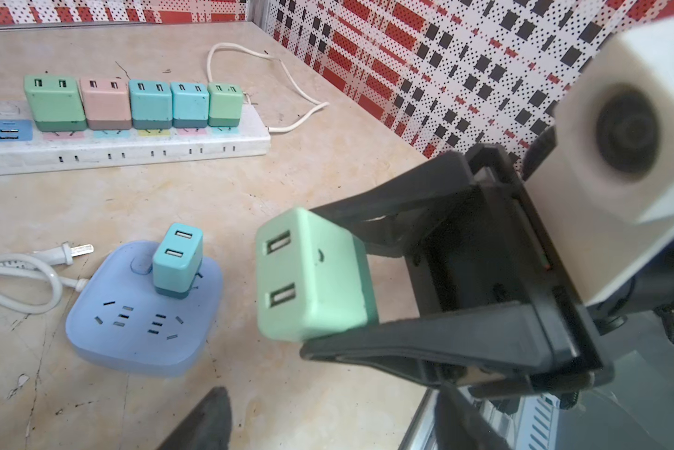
Image-frame vertical shift to point the gripper at the mint green plug at [312, 269] = up
approach-axis distance from the fingertips to the mint green plug at [312, 269] (cm) = 2.1
the long white power strip depth (from camera) (cm) = 29.6
sideways move to the mint green plug at [312, 269] (cm; use signs: + is right) = -0.6
the long white power strip side relative to gripper (left/right) = left
the long white power strip up/down from approach axis (gripper frame) (cm; positive means down) = -1.7
